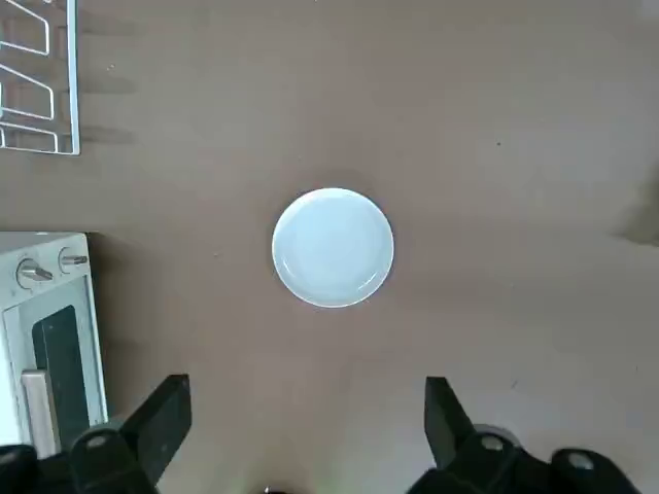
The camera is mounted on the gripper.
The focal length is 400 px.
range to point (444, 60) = 574 mm.
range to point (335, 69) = 578 mm.
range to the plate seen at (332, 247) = 620 mm.
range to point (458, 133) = 594 mm.
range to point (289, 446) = 703 mm.
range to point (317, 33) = 568 mm.
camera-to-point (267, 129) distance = 595 mm.
